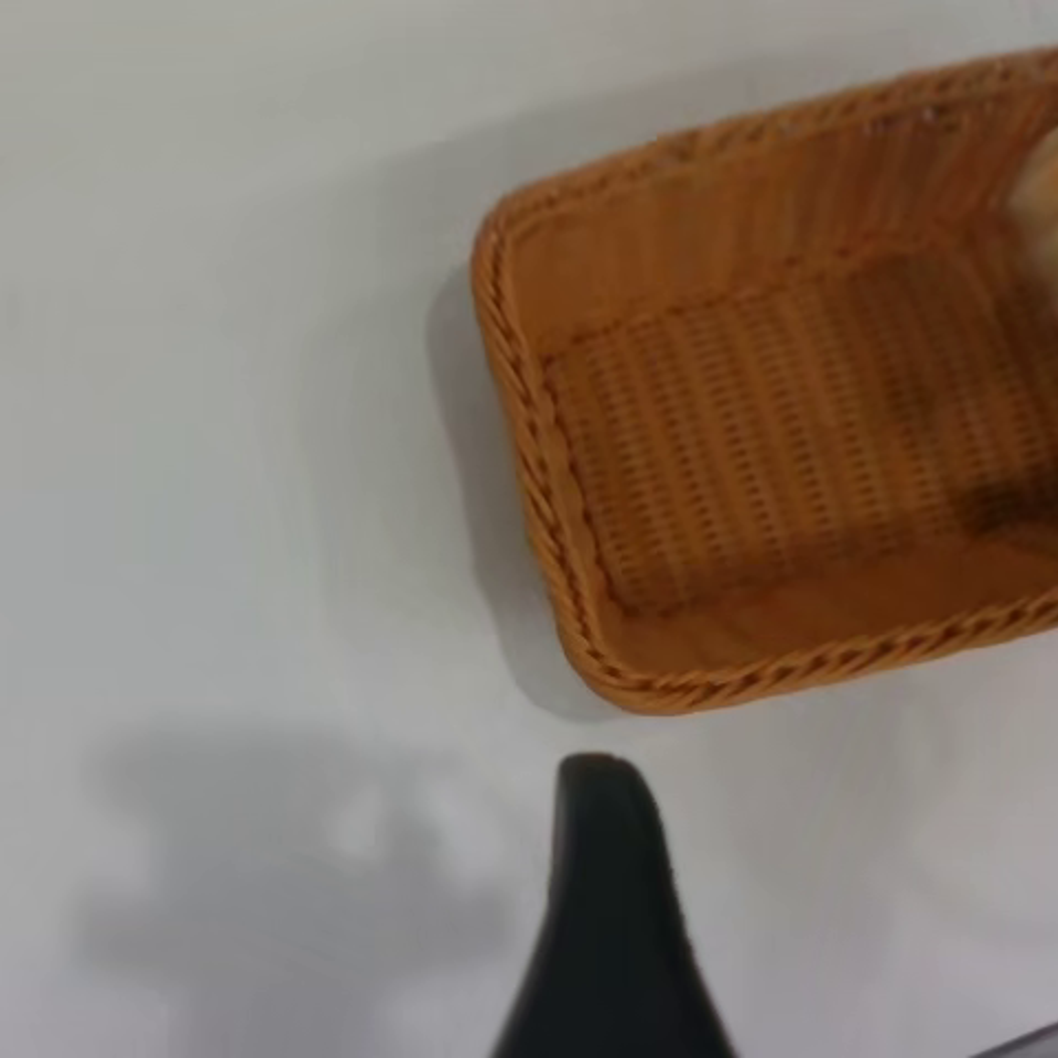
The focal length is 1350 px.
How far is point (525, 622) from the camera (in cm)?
56.7
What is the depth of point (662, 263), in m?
0.54
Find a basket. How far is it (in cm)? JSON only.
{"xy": [774, 441], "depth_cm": 56.2}
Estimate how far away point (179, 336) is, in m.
0.57
